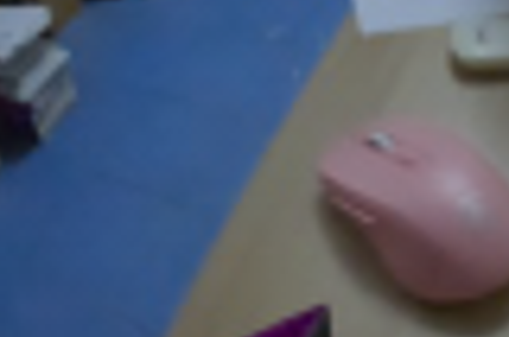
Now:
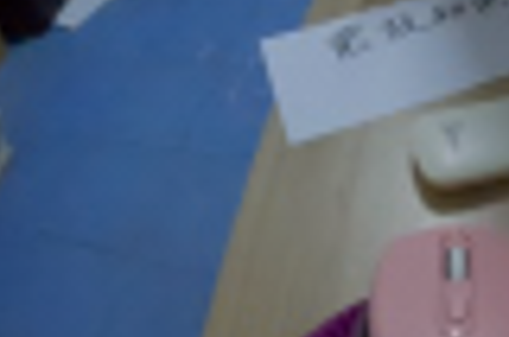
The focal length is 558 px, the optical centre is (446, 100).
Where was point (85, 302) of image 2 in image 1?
[127, 235]
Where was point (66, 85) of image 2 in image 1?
[138, 44]
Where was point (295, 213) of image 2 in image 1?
[358, 73]
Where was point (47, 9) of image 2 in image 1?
out of view
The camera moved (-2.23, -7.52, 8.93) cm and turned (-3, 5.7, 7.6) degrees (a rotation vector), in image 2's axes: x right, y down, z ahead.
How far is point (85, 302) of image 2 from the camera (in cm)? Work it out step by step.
Match in image 1: (127, 235)
Lens distortion: too large to triangulate
Depth: about 91.4 cm
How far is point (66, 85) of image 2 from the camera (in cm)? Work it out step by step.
Match in image 1: (138, 44)
Lens distortion: too large to triangulate
Depth: about 140.5 cm
